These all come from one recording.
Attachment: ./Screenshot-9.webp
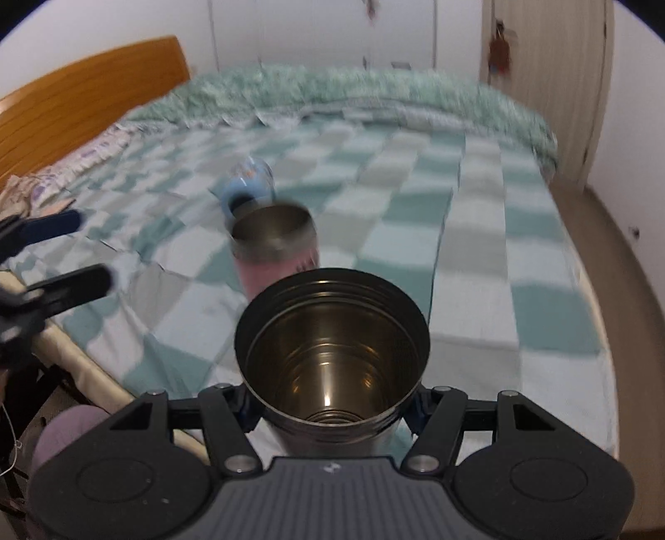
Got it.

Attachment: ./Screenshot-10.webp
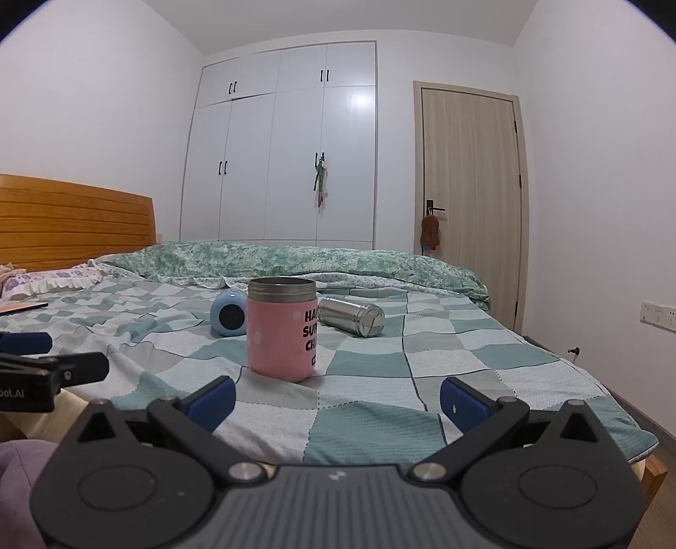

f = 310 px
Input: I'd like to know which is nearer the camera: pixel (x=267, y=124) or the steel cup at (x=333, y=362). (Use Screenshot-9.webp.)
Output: the steel cup at (x=333, y=362)
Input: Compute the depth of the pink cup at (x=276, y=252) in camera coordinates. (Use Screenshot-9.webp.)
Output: approx. 9.5 inches
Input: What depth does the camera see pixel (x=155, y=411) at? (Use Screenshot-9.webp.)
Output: approx. 2.8 inches
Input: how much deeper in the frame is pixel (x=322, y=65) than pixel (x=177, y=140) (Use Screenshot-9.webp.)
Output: approx. 32.6 inches
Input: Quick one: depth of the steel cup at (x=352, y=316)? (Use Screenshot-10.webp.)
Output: approx. 23.0 inches
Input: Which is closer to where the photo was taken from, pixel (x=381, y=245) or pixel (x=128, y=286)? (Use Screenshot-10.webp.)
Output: pixel (x=128, y=286)
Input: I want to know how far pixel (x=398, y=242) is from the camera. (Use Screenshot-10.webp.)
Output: approx. 88.3 inches
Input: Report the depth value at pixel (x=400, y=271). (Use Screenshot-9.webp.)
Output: approx. 14.5 inches
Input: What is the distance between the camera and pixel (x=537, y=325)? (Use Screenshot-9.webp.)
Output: approx. 11.0 inches
